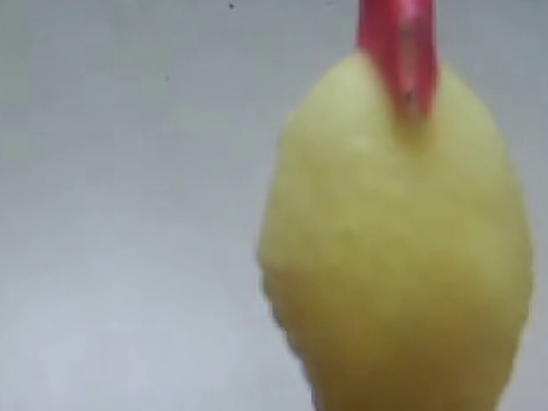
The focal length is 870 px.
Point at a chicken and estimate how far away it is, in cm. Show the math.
Location: (395, 242)
Opposite edges: (290, 347), (516, 347)
Span in the image = 516 - 290 = 226 px
Actual span ≈ 2.6 cm
Depth = focal length × actual span / span in the image = 870 × 2.6 / 226 = 10.0 cm
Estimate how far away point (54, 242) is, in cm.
49.6
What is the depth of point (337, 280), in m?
0.096
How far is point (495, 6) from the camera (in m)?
0.745
